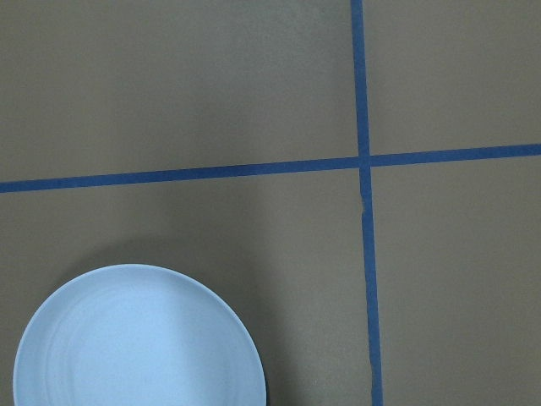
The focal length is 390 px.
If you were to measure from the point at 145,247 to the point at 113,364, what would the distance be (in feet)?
0.376

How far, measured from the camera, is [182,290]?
1.151 ft

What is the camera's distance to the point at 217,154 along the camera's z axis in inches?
14.10

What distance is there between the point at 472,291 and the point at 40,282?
40.0 centimetres

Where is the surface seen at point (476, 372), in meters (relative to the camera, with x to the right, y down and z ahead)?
(0.183, 0.153, 0.348)

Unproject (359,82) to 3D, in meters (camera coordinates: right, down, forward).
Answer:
(0.078, -0.106, 0.347)

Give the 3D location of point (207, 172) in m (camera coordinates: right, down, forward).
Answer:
(-0.059, -0.026, 0.359)

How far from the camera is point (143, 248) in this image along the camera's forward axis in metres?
0.367

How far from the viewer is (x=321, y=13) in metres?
0.347

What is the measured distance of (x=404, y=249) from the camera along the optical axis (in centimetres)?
34.9

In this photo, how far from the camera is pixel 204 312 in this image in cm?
35.4

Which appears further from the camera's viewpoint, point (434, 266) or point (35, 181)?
point (35, 181)

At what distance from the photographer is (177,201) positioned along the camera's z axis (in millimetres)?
362

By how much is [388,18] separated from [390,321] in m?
0.270

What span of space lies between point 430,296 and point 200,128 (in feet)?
0.843

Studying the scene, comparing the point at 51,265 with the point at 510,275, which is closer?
the point at 510,275

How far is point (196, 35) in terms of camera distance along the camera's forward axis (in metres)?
0.356

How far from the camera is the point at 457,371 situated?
349 millimetres

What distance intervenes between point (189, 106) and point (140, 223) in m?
0.118

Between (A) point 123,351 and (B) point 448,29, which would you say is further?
(A) point 123,351

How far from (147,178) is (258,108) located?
0.397ft
